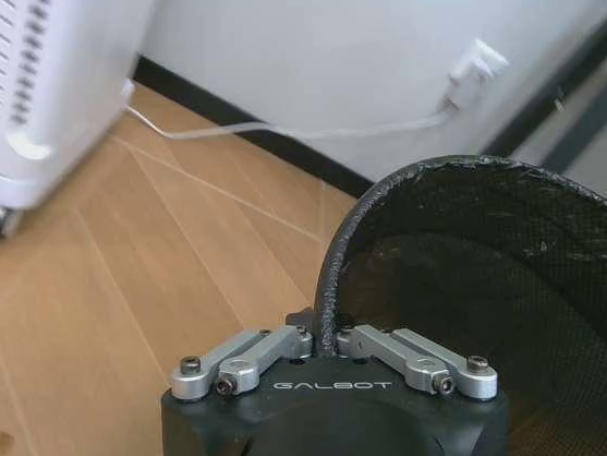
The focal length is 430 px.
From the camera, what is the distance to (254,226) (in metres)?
0.788

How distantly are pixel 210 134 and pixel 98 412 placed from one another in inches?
24.89

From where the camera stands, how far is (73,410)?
1.389 ft

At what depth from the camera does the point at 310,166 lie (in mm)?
1021

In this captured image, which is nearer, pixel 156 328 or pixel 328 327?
pixel 328 327

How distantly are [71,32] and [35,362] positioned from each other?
0.326 meters

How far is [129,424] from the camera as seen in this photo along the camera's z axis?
440mm

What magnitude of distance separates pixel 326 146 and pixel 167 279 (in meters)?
0.535

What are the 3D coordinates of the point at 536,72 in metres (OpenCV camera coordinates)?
(0.479, -0.319, 0.878)

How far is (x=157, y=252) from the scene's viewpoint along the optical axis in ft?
2.044

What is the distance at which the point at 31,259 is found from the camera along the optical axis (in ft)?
1.674

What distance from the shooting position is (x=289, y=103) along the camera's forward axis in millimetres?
938

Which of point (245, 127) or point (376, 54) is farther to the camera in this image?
point (245, 127)

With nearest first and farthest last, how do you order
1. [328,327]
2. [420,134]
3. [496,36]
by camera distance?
[328,327]
[496,36]
[420,134]

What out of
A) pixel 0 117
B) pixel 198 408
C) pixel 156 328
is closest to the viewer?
pixel 198 408

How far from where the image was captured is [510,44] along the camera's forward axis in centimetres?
84.7

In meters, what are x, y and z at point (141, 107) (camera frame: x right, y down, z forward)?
(-0.328, -0.244, 0.858)

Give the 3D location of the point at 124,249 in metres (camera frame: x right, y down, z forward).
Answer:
(-0.249, 0.029, 0.595)

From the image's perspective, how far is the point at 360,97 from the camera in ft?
3.032

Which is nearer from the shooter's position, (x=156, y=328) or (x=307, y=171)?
(x=156, y=328)

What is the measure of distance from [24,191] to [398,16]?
0.714m

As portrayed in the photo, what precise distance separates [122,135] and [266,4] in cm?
37.3

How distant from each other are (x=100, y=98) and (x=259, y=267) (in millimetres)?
345
